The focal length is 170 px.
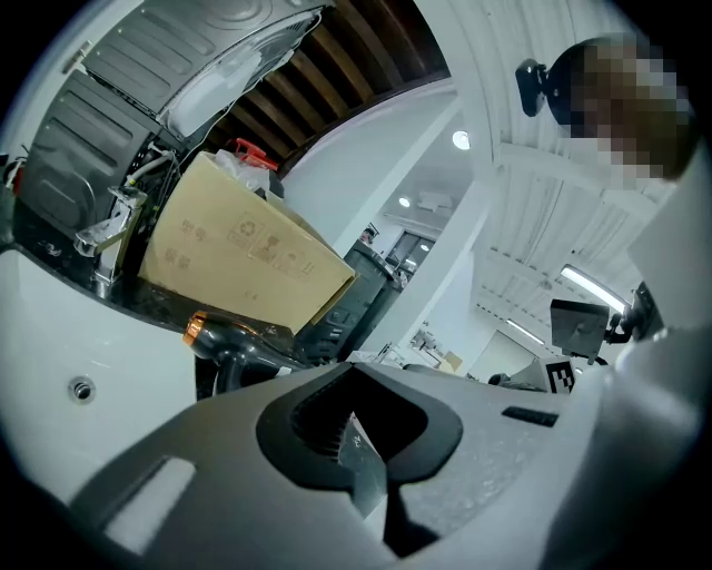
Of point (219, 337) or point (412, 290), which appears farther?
point (412, 290)

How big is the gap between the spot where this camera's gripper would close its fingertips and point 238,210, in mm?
358

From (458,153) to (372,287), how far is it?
15.522ft

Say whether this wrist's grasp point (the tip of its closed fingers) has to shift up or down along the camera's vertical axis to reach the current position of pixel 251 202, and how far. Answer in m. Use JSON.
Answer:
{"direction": "up", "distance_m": 0.215}

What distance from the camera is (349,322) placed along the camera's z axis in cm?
127.0

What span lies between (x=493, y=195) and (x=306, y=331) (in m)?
2.17

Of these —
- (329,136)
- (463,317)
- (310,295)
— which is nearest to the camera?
(310,295)

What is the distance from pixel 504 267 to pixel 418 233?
4.00m

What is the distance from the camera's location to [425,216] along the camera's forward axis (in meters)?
5.94

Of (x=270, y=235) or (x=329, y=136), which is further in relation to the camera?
(x=329, y=136)

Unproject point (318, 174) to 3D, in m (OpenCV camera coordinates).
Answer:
(-0.314, -0.919, 1.266)

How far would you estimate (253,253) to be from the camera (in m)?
0.34

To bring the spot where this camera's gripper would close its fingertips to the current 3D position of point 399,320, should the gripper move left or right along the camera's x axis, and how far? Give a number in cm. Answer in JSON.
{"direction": "right", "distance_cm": 35.7}

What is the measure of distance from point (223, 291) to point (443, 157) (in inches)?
225.31

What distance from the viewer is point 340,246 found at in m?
0.78

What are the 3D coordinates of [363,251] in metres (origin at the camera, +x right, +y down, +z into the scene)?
(0.046, -0.196, 1.034)

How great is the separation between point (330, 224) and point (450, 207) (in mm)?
6074

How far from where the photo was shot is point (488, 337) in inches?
168.57

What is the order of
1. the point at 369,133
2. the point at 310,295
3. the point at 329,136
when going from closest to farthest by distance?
the point at 310,295 → the point at 369,133 → the point at 329,136

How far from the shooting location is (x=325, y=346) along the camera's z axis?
1.19 meters

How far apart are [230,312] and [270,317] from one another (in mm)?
120

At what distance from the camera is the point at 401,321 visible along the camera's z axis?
52.54 inches

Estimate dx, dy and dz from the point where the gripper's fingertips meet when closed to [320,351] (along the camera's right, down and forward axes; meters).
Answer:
(-0.267, 0.461, 1.074)

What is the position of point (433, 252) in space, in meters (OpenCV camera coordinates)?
(0.687, -0.268, 1.399)

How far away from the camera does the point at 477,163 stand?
3.856 ft

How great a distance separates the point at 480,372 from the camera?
4.12 metres

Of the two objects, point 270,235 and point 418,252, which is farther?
point 418,252
